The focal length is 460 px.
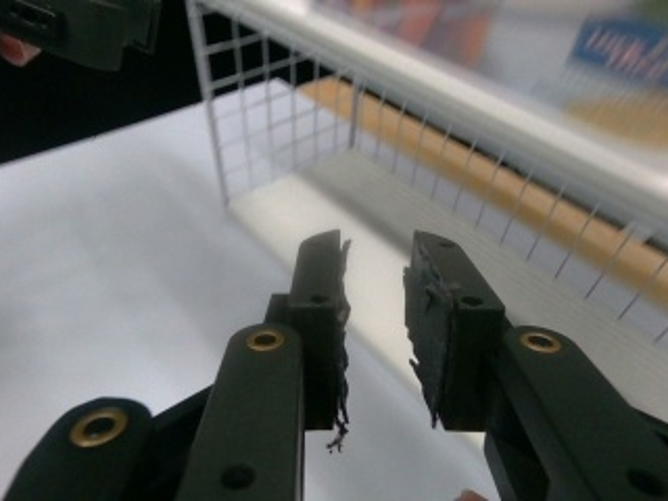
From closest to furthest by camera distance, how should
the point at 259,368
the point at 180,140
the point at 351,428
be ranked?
the point at 259,368
the point at 351,428
the point at 180,140

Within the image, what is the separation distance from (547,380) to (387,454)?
23.3cm

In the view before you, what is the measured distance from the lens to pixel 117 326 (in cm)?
32.6

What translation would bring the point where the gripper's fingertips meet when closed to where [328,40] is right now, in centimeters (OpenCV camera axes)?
(-1.1, -10.7, 10.4)

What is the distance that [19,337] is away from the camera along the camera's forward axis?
0.316 metres

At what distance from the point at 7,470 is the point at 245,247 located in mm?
215

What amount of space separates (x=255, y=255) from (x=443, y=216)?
0.168 meters

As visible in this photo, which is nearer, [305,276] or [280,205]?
[305,276]

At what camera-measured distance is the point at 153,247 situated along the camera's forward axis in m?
0.384

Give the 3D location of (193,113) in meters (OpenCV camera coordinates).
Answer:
(-0.171, -0.166, 0.547)

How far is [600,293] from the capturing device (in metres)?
0.350

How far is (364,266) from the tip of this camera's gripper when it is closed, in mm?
246

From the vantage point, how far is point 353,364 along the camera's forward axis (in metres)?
0.311

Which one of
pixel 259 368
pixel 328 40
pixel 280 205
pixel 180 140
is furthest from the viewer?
pixel 180 140

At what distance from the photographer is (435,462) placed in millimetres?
266

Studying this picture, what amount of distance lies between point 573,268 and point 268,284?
24.9 cm

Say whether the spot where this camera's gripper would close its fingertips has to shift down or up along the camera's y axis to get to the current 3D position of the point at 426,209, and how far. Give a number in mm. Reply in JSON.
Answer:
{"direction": "up", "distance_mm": 43}

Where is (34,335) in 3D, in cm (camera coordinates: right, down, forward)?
(-21.3, 6.0, 31.8)

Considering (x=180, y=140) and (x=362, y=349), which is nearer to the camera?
(x=362, y=349)

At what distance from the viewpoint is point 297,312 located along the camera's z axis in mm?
75

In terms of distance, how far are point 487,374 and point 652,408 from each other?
0.275m

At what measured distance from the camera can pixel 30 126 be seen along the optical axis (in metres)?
0.509

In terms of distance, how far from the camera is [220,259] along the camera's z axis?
1.233 feet

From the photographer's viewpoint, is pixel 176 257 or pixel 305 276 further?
pixel 176 257

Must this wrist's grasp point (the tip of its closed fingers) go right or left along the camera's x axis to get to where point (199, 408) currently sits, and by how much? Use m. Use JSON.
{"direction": "left", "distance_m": 0.028}

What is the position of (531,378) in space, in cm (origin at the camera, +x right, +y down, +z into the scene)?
(2.6, 1.7, 6.0)

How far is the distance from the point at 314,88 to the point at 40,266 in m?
0.408
